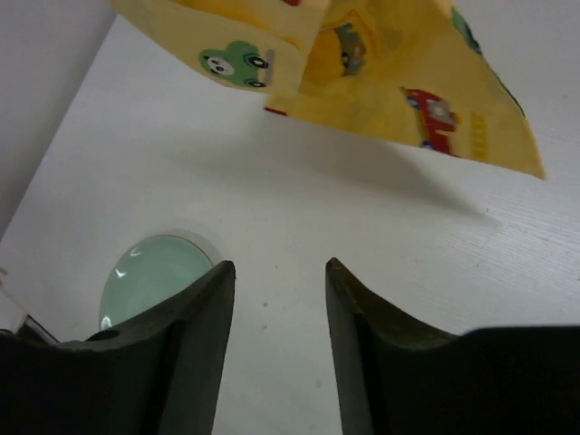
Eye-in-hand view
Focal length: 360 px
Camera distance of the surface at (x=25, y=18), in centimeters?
58.6 centimeters

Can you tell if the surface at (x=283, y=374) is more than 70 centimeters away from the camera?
nope

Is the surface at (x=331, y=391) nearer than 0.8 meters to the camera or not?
yep

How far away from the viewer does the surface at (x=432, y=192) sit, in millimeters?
392 millimeters

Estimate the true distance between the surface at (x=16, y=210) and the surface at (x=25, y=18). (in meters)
0.338 meters

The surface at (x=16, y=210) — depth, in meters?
0.674 meters

